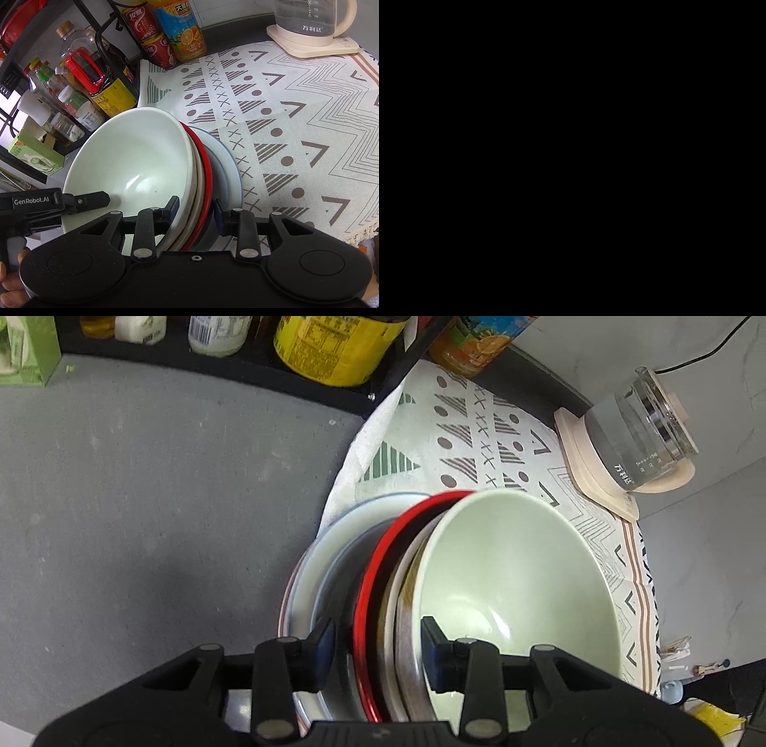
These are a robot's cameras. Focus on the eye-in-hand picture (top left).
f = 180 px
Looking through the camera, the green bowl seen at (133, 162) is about 7.3in away.
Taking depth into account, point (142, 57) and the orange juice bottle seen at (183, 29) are 4.8in apart.
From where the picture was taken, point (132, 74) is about 13.2in away.
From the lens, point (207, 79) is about 13.3in away.
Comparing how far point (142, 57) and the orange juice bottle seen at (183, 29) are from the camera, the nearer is the orange juice bottle seen at (183, 29).
